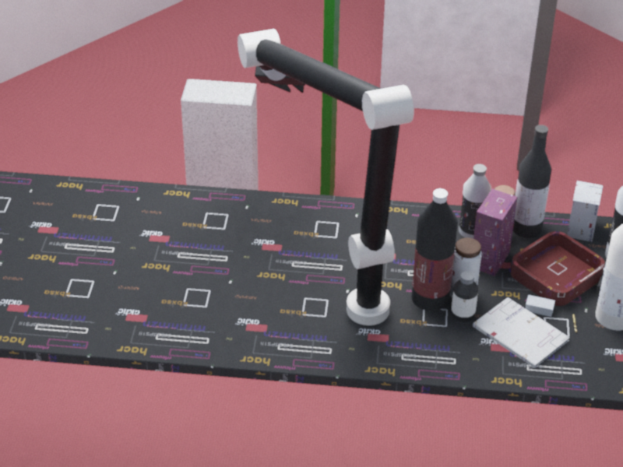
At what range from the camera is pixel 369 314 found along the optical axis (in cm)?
299.6

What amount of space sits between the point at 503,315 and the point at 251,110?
1.335 metres

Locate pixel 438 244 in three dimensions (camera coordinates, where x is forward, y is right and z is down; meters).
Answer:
(2.923, 0.278, 0.025)

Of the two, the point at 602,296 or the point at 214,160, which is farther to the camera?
the point at 214,160

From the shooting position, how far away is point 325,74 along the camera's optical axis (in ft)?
9.024

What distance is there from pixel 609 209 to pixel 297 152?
3.829 ft

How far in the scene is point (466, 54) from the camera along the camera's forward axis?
16.650ft

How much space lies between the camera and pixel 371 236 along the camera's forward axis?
9.372 ft

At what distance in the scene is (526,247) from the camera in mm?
3160

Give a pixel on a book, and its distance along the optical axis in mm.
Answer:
[521,332], 2992 mm

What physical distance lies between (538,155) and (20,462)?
71.09 inches

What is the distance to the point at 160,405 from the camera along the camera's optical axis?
408.5cm

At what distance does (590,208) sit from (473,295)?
1.344ft

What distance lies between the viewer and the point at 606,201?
484.8 centimetres

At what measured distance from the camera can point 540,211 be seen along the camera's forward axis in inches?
126.09

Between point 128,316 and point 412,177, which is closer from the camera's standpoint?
point 128,316

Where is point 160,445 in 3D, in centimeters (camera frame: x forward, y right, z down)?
(396.8, -44.6, 62.8)

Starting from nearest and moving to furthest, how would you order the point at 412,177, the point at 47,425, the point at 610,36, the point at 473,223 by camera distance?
1. the point at 473,223
2. the point at 47,425
3. the point at 412,177
4. the point at 610,36
